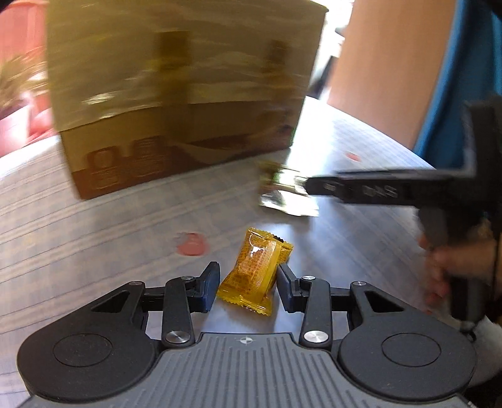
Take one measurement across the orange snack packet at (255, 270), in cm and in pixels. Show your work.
Actual size ≈ 5.4 cm
Opposite edges: (242, 307), (269, 233)
Apparent size = sqrt((269 - 242)^2 + (307 - 233)^2) = 79 px
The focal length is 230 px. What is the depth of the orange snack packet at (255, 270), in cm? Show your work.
Depth = focal length * actual size / apparent size = 230 * 5.4 / 79 = 15.7 cm
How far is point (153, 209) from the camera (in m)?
0.210
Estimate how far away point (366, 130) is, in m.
0.479
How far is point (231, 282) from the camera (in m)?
0.151
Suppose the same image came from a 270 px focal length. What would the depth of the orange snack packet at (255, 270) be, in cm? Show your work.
Depth = focal length * actual size / apparent size = 270 * 5.4 / 79 = 18.5 cm
